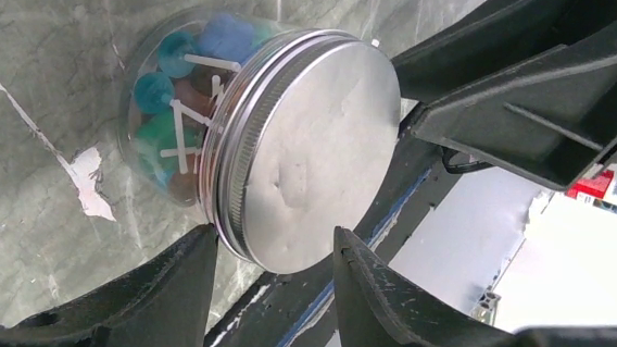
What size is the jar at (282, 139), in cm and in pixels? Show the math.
Physical size ~ 10.3 cm
Endpoints: (128, 69), (380, 185)
Apparent size = sqrt((380 - 128)**2 + (185 - 69)**2) = 277 px
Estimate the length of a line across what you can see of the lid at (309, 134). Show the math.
Physical size ~ 7.4 cm
Endpoints: (256, 262), (351, 37)
Apparent size = sqrt((351 - 256)**2 + (262 - 37)**2) = 244 px
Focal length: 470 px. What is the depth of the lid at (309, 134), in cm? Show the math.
Depth = focal length * physical size / apparent size = 470 * 7.4 / 244 = 14.3 cm
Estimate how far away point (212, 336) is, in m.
0.262
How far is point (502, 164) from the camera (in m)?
0.196
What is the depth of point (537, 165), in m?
0.201
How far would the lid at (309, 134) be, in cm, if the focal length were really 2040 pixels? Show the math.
Depth = focal length * physical size / apparent size = 2040 * 7.4 / 244 = 61.9 cm
